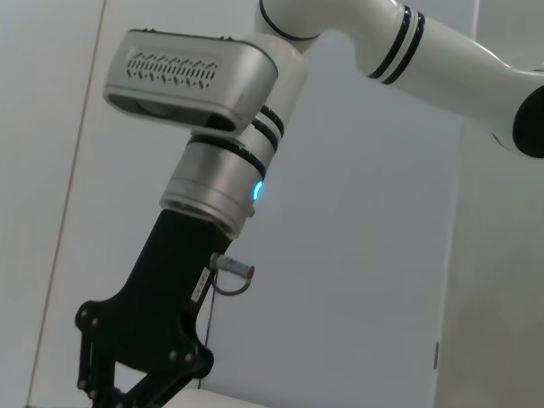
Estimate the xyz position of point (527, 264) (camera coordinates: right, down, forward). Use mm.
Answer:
(765, 183, 1675)

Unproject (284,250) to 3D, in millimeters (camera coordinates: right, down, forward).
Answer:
(21, 78, 920)

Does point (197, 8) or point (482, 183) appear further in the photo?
point (482, 183)

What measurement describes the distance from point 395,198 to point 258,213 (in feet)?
0.750

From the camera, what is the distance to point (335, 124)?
3.070ft

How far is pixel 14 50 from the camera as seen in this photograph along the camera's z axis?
54.6 centimetres

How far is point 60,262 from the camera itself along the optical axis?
24.37 inches

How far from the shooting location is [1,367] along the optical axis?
556mm

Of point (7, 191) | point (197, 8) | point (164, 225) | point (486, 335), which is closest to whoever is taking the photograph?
point (164, 225)

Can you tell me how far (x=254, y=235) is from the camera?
0.934 meters

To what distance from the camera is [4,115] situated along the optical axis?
0.539 metres

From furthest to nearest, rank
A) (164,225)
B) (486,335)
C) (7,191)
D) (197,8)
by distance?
(486,335)
(197,8)
(7,191)
(164,225)

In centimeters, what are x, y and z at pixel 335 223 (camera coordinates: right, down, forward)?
(10.6, 3.2, 91.0)

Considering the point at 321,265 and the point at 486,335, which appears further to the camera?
the point at 486,335

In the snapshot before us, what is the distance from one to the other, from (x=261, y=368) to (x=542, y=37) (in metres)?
1.470

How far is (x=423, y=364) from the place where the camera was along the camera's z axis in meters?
0.853

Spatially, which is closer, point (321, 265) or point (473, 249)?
point (321, 265)

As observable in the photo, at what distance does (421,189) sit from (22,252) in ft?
1.965

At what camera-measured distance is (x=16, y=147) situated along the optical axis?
555mm

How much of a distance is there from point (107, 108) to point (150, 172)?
11.7 centimetres

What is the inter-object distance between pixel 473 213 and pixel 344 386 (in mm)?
1025

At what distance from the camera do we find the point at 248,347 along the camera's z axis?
0.907 metres

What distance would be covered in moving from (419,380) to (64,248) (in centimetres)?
56.1
